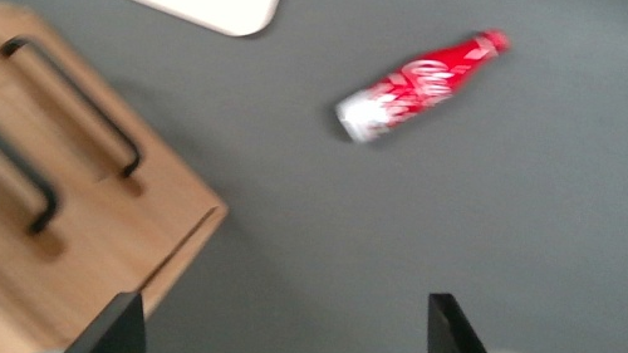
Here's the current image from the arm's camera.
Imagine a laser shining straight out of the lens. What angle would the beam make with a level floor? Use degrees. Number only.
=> 74
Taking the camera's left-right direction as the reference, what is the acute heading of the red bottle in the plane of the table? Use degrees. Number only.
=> 29
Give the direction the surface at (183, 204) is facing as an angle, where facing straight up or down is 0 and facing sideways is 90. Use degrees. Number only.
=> 90
